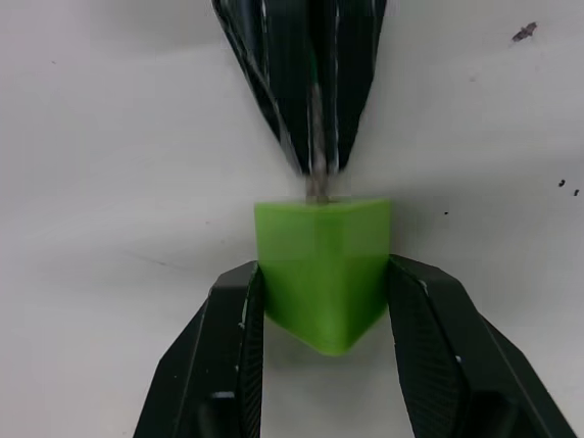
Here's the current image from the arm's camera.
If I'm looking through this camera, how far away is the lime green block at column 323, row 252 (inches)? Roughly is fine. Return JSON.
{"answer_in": 3}

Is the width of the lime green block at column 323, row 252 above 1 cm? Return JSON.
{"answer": true}

